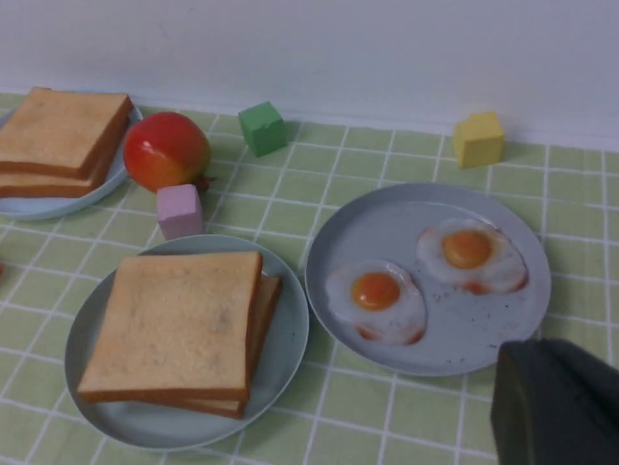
Depth to pixel (410, 233), please. [inches] No need to be exact.
Answer: The depth is 20 in.
Tell me how far it is between pixel (81, 357) and pixel (68, 267). [inches] No need to be exact.
Answer: Estimated: 4 in.
Give me the range from the camera to pixel (374, 250). [inches] No need to be exact.
Answer: Around 20 in.
Check which of pixel (527, 123) and pixel (452, 409) is farther from the camera.
Answer: Pixel (527, 123), by depth.
